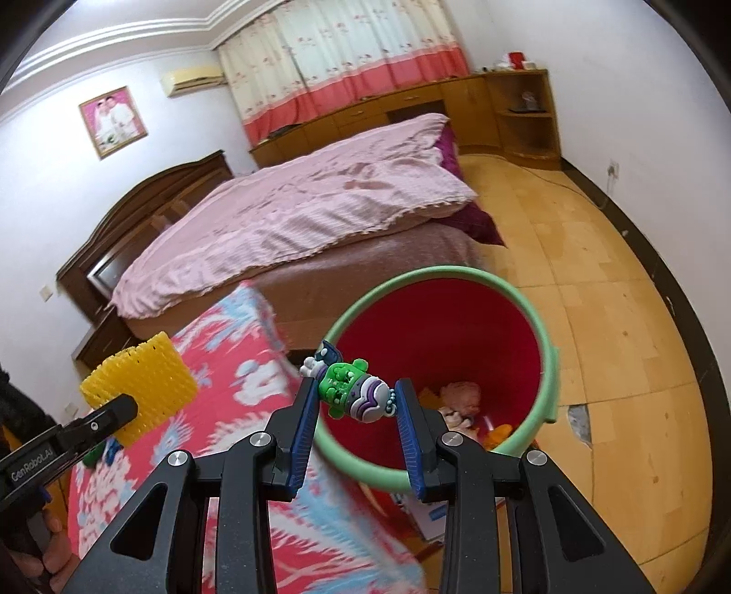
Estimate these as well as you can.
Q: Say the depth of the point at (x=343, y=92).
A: ~2.38 m
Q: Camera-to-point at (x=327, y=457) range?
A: ~0.21 m
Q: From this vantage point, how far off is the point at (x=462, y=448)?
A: ~0.07 m
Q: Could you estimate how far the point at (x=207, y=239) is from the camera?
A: ~1.24 m
